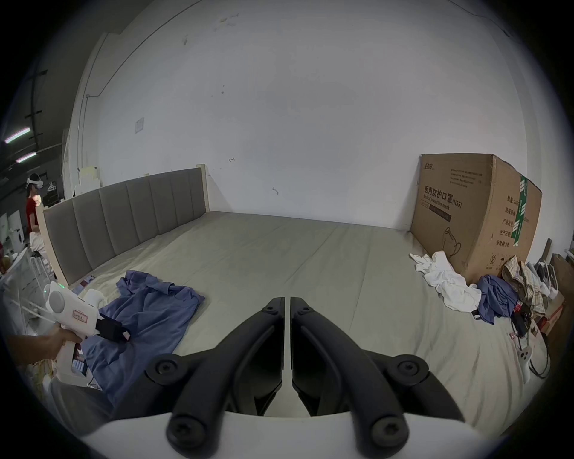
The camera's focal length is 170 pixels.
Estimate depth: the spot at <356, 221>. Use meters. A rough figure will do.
1.03 meters

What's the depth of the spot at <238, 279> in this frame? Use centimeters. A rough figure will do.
51 centimeters

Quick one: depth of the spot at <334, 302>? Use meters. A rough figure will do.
0.42 meters

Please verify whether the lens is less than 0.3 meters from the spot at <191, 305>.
no

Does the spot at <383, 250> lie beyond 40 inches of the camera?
no

